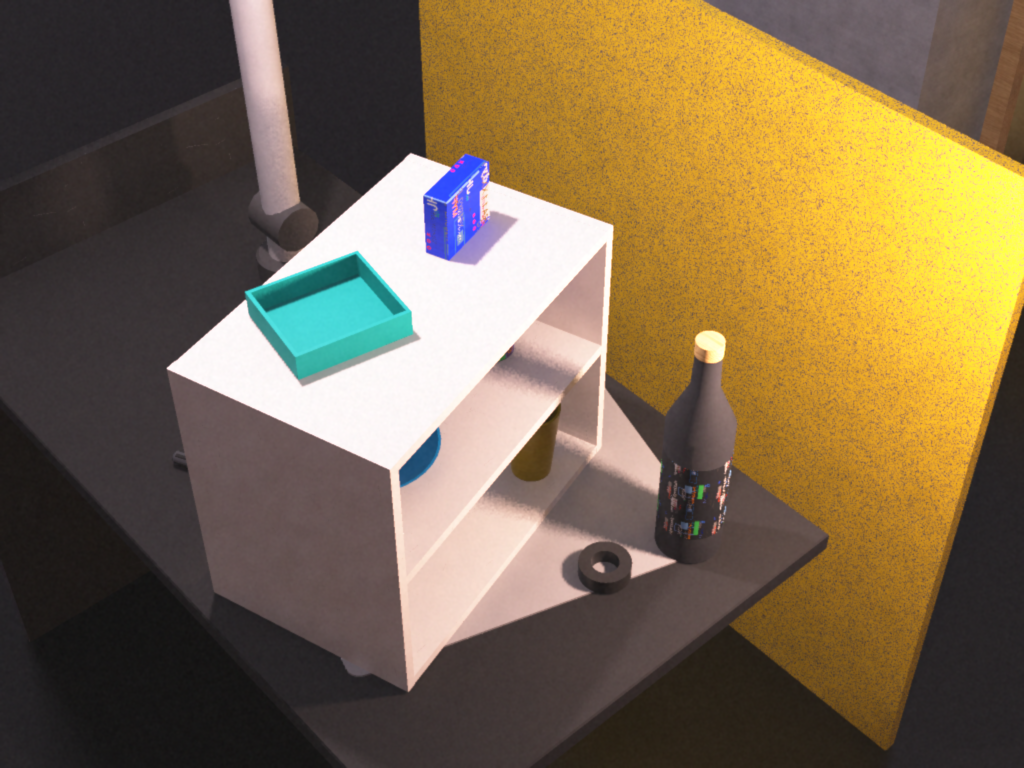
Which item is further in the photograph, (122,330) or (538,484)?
(122,330)

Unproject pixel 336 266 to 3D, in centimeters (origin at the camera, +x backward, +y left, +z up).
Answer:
(-154.6, 17.7, 11.8)

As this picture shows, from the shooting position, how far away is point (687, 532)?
1.692m

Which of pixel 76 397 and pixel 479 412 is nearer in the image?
pixel 479 412

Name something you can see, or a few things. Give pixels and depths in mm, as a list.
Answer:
- box (456, 207): 1559 mm

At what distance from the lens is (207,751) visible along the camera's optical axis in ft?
7.778

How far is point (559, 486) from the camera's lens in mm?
1796

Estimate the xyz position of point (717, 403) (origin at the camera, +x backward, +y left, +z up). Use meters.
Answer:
(-1.587, -0.213, -0.020)

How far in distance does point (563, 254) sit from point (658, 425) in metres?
0.372

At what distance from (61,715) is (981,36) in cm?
229.2

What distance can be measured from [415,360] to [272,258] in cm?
66.1

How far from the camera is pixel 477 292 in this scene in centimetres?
155.1

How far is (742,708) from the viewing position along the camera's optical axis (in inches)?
95.51

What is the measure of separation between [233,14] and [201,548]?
632mm

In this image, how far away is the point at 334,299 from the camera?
5.048 ft

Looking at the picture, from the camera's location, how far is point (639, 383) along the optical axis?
2.417 meters

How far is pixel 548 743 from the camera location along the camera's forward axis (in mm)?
1557

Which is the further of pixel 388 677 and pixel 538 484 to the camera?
pixel 538 484
